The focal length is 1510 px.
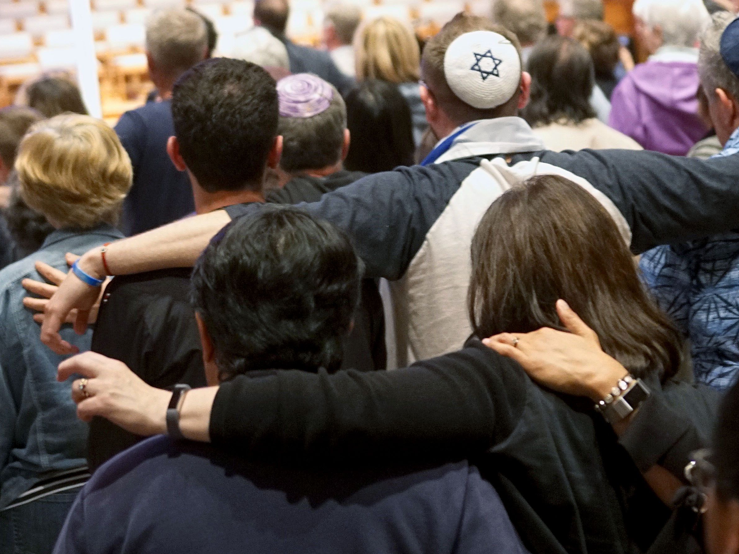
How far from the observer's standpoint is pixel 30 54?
588 inches

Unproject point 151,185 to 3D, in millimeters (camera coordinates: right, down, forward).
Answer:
(-657, -277, 4586)

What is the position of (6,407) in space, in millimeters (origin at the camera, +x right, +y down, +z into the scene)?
(-681, 244, 2907)

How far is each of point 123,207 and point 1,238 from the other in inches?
14.5

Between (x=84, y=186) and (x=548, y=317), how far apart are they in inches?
51.3

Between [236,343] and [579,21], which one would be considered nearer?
[236,343]

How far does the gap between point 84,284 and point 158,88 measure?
2908mm

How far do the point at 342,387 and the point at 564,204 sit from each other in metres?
0.47

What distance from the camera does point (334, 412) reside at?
5.61ft

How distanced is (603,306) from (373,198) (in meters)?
0.71

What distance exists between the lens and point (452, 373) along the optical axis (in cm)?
181

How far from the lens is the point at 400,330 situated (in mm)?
2832

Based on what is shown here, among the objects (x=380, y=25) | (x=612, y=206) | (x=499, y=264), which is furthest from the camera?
(x=380, y=25)

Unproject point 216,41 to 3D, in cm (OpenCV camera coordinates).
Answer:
(-85, -131, 836)

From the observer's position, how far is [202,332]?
1.85 m

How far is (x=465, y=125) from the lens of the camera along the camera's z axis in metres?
2.85

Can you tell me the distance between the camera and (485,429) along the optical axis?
180 centimetres

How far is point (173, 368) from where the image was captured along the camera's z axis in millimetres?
2604

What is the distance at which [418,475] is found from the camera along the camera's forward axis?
179cm

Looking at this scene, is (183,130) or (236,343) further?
(183,130)

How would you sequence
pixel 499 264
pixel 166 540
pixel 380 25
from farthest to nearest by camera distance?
pixel 380 25 > pixel 499 264 > pixel 166 540

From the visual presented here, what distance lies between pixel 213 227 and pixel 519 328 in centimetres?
74

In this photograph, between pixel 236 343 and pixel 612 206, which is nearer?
pixel 236 343
